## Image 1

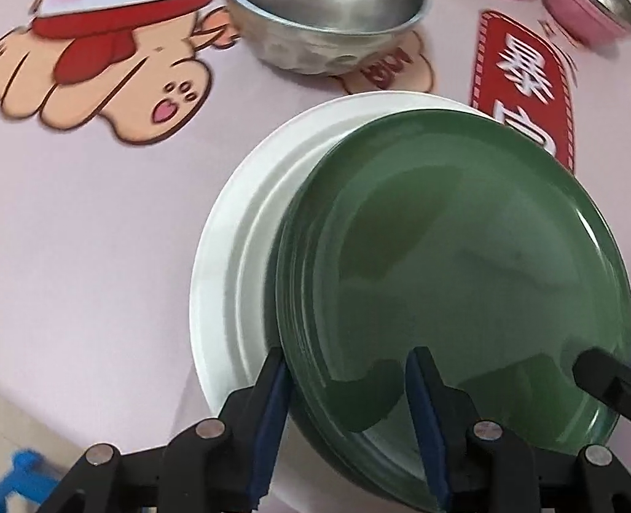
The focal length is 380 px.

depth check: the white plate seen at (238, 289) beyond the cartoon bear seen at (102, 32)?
No
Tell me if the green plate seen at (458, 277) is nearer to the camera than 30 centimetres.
Yes
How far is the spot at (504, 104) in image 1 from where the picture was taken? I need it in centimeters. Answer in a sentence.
It's roughly 22.6 centimetres from the lens.
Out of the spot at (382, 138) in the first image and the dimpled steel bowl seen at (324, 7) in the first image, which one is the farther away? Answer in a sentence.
The dimpled steel bowl seen at (324, 7) in the first image sits farther back.
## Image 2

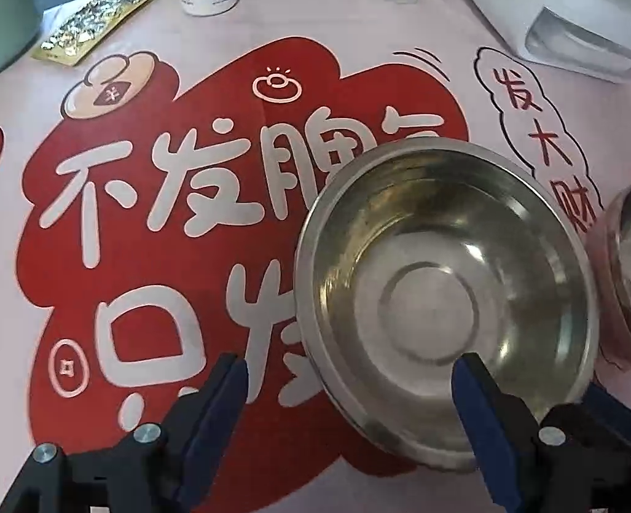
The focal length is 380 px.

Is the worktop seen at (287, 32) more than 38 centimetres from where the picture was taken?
No
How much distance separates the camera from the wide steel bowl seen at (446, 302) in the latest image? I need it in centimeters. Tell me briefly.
Close to 19.8 centimetres.
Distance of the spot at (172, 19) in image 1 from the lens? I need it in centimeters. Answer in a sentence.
The spot at (172, 19) in image 1 sits about 19.9 centimetres away.
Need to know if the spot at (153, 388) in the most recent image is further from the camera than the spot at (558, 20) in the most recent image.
No
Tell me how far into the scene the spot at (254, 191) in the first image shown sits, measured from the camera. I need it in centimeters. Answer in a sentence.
Its depth is about 16.0 centimetres.
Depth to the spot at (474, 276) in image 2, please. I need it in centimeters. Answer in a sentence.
I'd estimate 20.2 centimetres.
